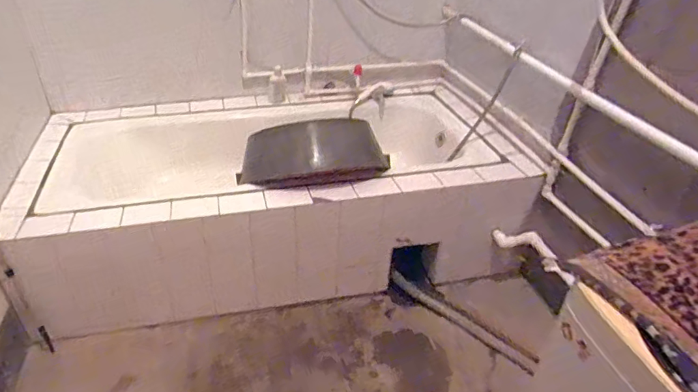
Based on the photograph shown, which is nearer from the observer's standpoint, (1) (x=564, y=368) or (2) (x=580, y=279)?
(2) (x=580, y=279)

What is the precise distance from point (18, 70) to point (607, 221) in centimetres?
220.1

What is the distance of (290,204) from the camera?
151.9 centimetres

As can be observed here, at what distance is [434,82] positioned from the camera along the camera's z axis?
7.502 ft

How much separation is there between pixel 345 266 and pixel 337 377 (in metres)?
0.38

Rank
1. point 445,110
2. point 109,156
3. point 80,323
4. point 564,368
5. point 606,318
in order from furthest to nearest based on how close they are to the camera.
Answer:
1. point 445,110
2. point 109,156
3. point 80,323
4. point 564,368
5. point 606,318

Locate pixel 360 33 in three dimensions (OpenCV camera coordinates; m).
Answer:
(0.042, -0.745, 2.154)

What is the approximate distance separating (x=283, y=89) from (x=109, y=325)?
122.3cm

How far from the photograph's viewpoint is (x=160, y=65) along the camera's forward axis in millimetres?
1987

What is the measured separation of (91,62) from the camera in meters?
1.89

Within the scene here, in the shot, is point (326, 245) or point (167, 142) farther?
point (167, 142)

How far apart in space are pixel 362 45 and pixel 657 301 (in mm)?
1718

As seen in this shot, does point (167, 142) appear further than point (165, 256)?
Yes

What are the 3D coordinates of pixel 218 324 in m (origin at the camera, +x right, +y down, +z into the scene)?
(-0.482, 0.468, 1.656)

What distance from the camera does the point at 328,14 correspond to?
2.07 m

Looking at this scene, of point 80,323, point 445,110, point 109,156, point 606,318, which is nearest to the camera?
point 606,318

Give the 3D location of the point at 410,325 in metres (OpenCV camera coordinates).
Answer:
(0.211, 0.465, 1.729)

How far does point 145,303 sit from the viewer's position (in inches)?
62.01

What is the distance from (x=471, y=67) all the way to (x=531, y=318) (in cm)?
108.7

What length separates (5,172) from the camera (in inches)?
56.80

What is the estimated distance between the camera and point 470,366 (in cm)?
162.5

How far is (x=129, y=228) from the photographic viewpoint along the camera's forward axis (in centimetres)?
145.2

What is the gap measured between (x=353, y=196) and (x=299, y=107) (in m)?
0.79
